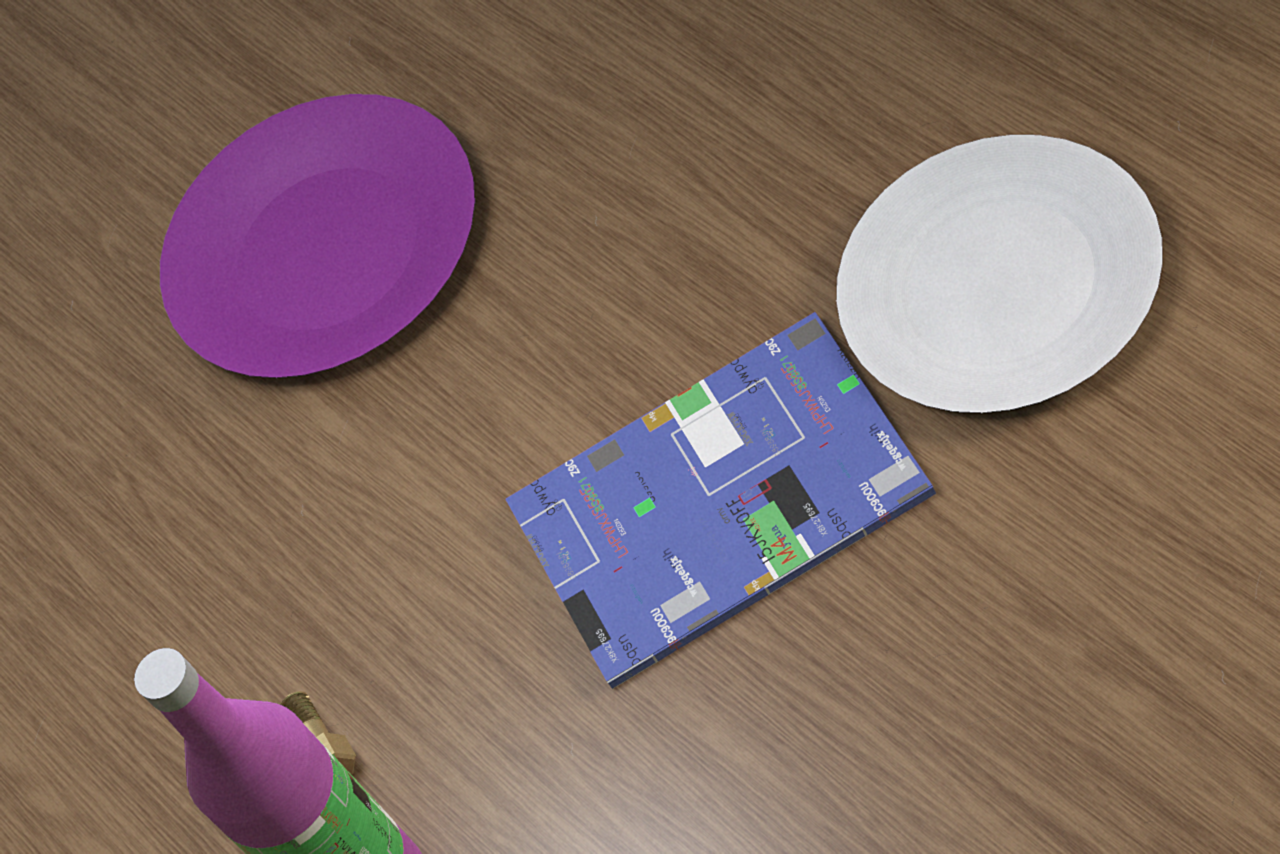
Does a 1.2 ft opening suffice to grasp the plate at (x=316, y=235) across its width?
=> Yes
